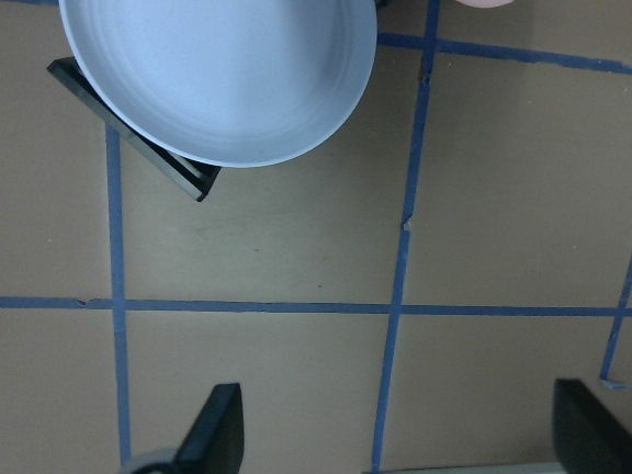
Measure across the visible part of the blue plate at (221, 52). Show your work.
Real size ≈ 18.7 cm
Opposite edges: (76, 57), (373, 57)
Size in the image = 373 - 76 = 297 px
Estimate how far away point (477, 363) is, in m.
0.54
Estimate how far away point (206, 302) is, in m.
0.46
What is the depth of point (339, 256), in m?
0.47
